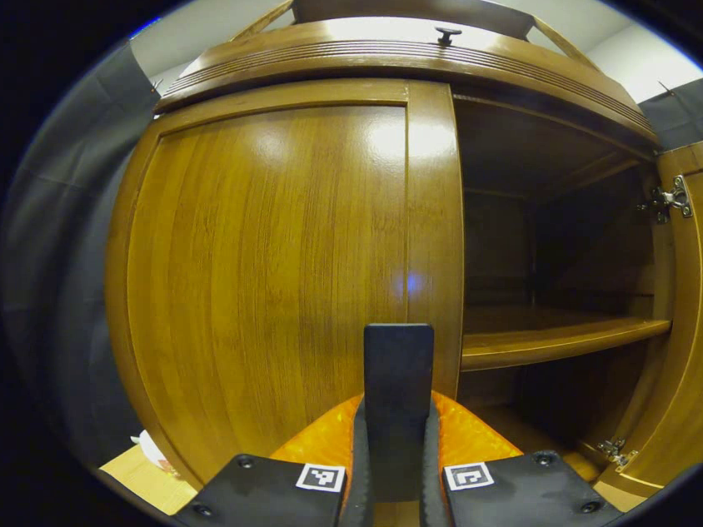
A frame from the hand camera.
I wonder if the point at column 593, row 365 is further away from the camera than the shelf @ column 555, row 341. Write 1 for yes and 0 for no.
1
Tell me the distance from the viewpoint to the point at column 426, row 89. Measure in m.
0.157 meters or so.
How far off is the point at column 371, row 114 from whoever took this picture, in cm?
I'd estimate 16.0 centimeters.
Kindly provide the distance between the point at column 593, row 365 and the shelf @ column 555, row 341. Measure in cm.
I'd say 24.8 centimeters.
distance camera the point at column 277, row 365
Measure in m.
About 0.155 meters.
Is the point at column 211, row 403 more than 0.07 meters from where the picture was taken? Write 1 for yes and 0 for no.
1
